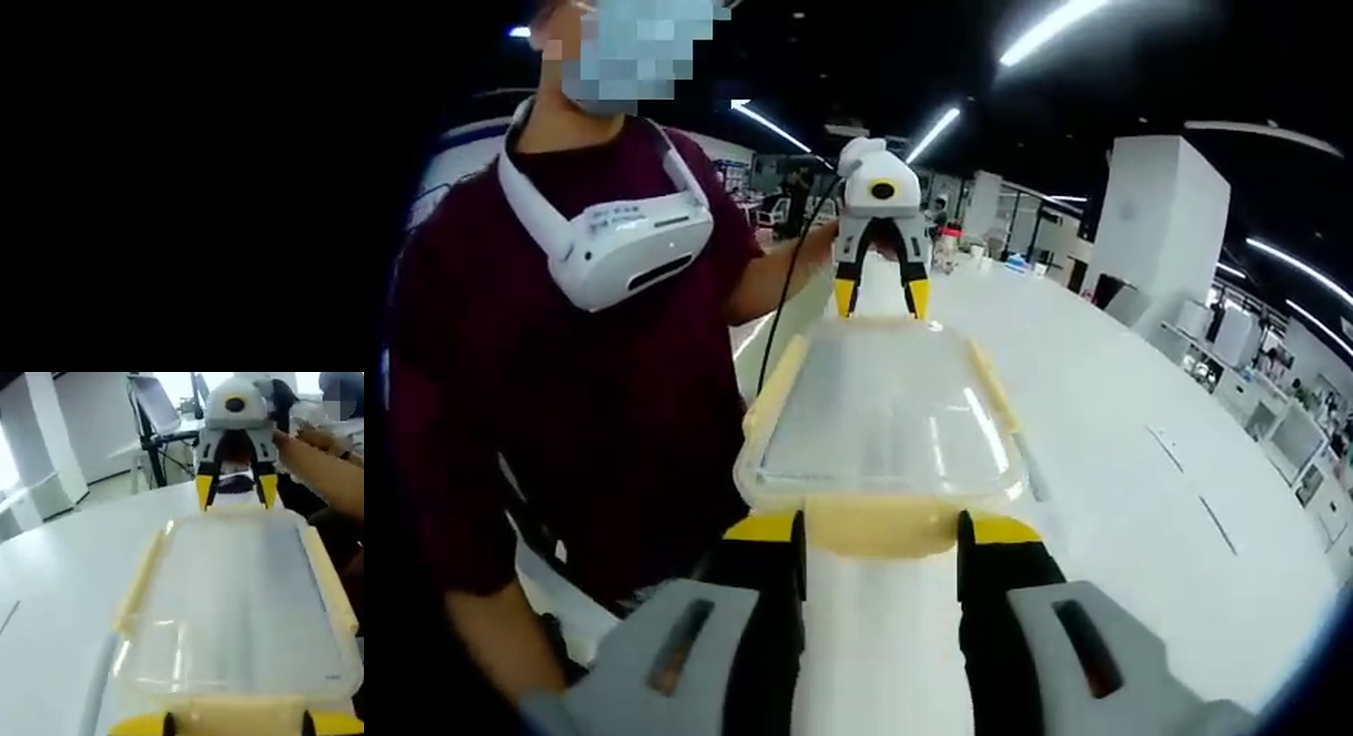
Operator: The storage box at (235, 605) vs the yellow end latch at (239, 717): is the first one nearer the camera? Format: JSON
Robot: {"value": false}
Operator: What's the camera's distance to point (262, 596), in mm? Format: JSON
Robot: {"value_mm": 180}
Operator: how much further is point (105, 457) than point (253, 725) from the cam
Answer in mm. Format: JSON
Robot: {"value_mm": 4819}
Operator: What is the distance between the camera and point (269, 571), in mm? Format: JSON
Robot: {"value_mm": 201}
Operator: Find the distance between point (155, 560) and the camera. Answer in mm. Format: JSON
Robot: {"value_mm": 223}
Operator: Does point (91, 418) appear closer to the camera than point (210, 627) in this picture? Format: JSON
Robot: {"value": false}
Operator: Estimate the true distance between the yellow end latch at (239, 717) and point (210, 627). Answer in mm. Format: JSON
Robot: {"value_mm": 71}
